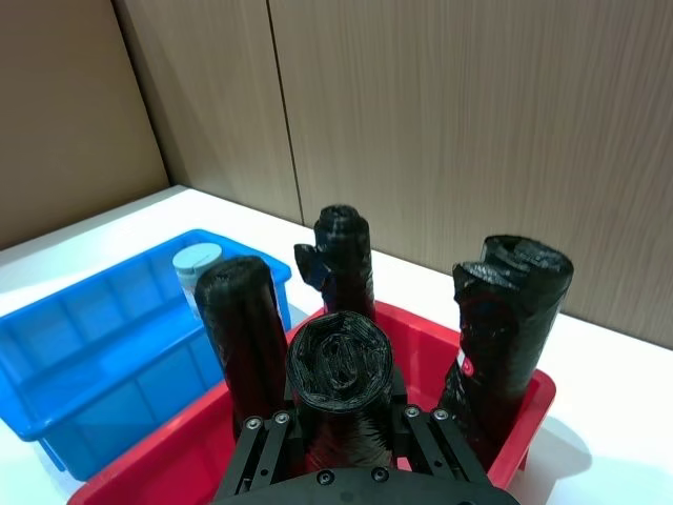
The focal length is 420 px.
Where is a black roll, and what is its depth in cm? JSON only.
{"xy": [340, 357], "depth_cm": 14.2}
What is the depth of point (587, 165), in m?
0.344
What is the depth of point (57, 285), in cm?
57.7
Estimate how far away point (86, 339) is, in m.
0.438
